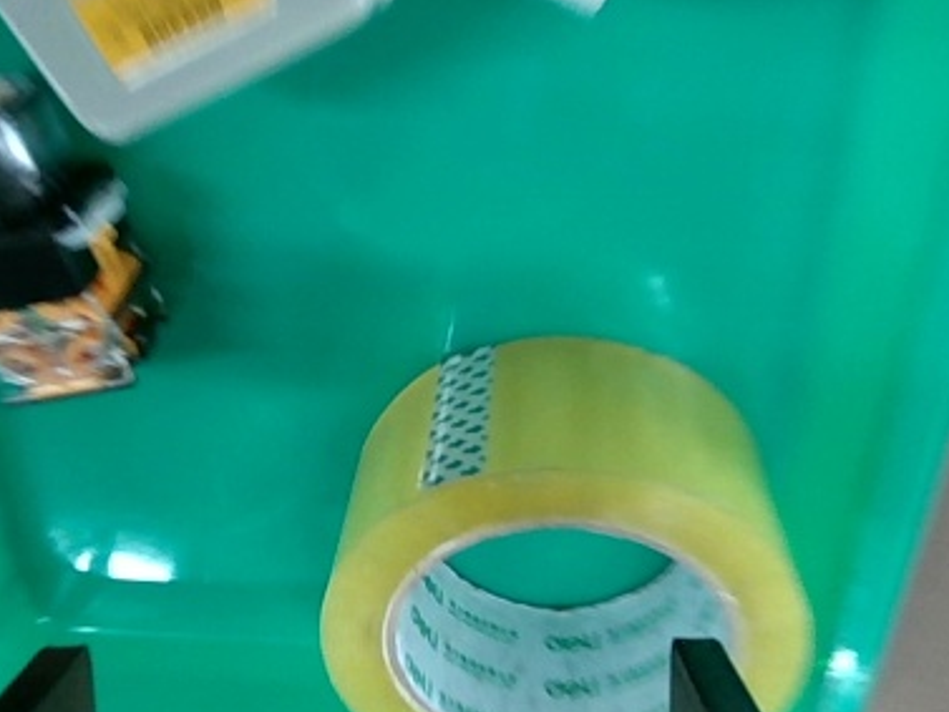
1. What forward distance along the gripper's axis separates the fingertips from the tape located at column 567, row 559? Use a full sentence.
Along where the gripper points, the separation between its tips and the tape located at column 567, row 559 is 105 millimetres.
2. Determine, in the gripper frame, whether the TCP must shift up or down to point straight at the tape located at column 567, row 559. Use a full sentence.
In the gripper frame, the vertical direction toward the tape located at column 567, row 559 is down.
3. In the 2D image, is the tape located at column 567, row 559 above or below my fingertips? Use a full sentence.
The tape located at column 567, row 559 appears above the fingertips in the 2D image.
